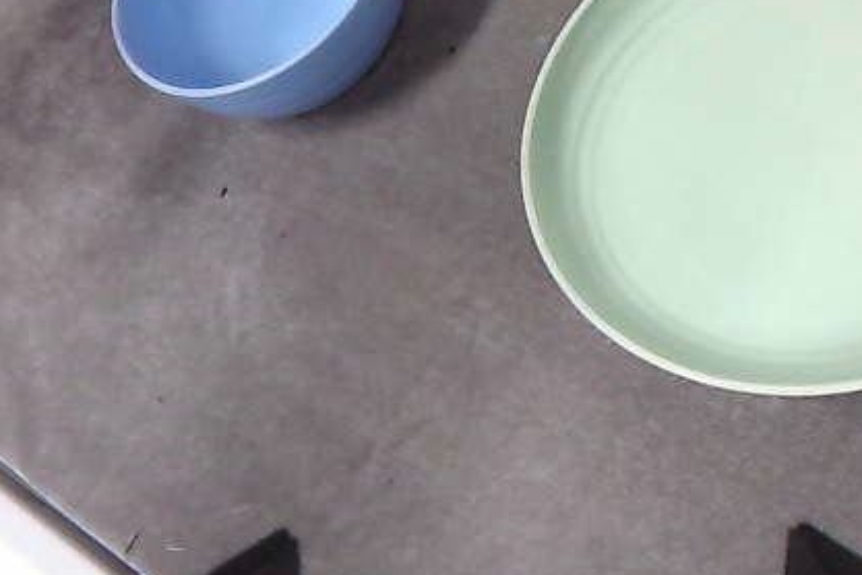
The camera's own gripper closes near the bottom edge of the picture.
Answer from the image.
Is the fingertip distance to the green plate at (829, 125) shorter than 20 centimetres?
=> No.
